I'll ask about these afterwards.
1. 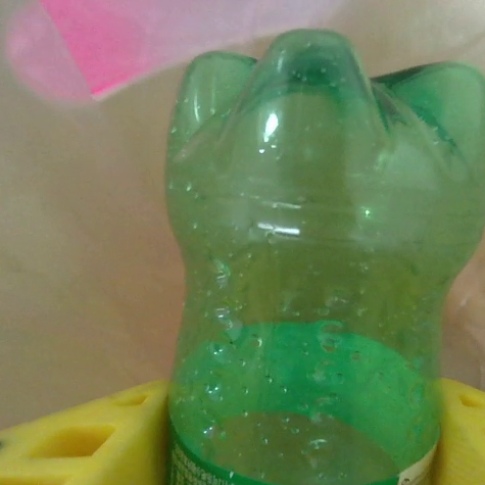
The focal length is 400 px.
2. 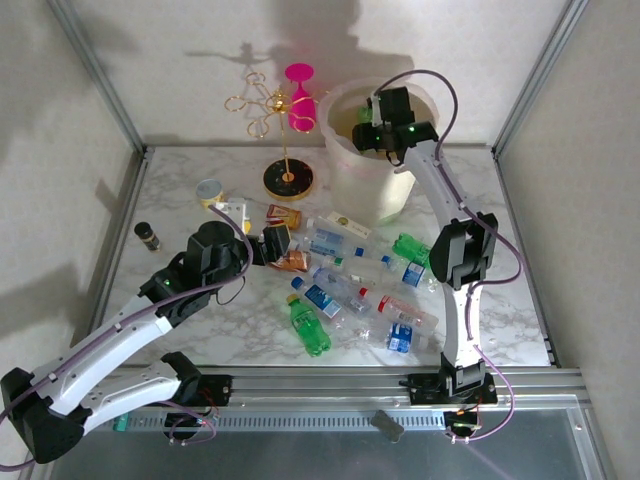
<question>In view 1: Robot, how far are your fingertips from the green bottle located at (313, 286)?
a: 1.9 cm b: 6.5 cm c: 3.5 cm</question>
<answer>c</answer>
